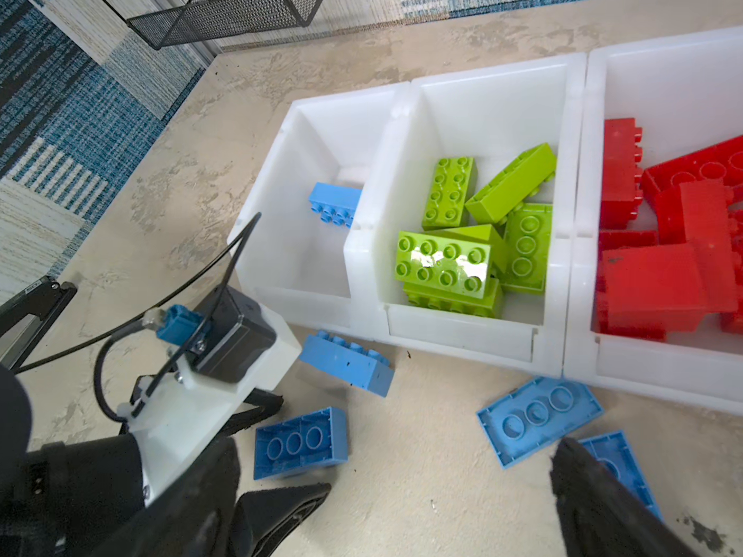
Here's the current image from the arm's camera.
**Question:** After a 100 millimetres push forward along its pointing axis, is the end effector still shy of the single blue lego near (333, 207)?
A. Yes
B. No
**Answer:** A

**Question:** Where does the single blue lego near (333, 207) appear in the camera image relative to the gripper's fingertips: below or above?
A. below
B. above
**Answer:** B

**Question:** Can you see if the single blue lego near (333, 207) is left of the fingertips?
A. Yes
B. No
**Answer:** A

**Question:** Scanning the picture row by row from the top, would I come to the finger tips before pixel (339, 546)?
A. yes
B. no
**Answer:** A

